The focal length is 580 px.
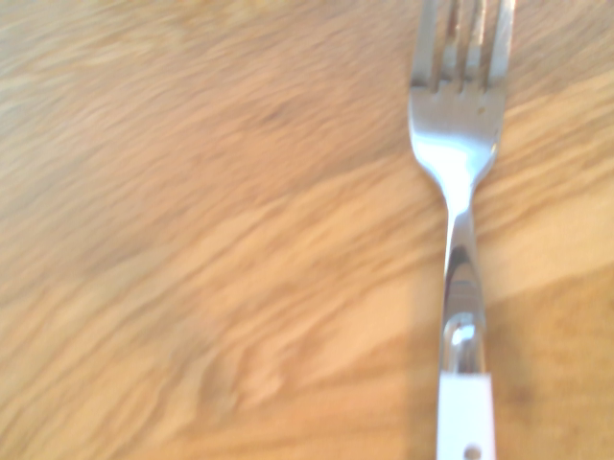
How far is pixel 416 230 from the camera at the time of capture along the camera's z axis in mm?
144

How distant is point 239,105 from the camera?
0.521ft

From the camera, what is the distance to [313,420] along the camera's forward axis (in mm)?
133

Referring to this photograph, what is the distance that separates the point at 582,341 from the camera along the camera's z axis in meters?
0.13

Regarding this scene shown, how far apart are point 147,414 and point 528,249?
0.10 meters

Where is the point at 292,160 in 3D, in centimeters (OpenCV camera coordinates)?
(-0.4, -1.9, 15.2)

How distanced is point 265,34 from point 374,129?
43mm

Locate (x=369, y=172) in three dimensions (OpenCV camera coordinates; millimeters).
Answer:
(16, -15, 149)

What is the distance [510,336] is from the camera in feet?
0.44

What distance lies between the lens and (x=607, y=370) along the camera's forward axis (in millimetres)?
130

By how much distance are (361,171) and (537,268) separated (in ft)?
0.16

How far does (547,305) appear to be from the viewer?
0.442 ft

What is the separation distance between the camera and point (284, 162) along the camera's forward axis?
5.99 inches

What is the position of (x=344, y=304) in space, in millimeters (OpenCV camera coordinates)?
(9, 18, 140)

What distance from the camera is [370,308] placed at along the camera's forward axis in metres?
0.14

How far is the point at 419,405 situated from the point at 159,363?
0.06 metres

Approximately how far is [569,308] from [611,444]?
1.17 inches

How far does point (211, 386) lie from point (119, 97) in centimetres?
8.4
